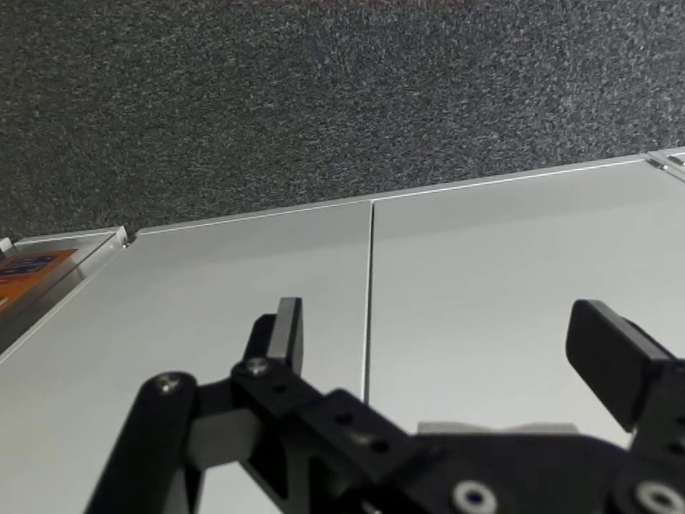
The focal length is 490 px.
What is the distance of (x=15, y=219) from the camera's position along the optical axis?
1338 mm

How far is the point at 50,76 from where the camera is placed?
3.803 ft

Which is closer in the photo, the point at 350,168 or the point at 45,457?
the point at 45,457

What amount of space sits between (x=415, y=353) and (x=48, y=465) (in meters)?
0.466

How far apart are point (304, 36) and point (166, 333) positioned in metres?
0.712

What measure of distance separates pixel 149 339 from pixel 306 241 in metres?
0.387

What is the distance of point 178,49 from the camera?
3.661ft

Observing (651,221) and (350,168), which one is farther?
(350,168)

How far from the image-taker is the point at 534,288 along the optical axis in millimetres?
733

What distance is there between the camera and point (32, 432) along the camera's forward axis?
2.086 feet

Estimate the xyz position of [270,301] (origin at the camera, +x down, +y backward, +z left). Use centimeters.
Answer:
(7.7, -84.0, 12.5)

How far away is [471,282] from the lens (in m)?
0.783

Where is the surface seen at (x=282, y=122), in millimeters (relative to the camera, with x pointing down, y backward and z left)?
(-325, -1176, 145)

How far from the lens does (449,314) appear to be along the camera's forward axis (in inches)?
27.94

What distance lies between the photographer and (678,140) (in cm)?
113.7

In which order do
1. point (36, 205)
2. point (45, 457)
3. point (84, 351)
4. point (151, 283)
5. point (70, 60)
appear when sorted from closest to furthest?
point (45, 457), point (84, 351), point (151, 283), point (70, 60), point (36, 205)

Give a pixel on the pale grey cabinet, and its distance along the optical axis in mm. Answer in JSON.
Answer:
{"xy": [500, 243], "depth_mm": 889}

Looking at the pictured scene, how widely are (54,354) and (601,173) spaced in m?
1.155
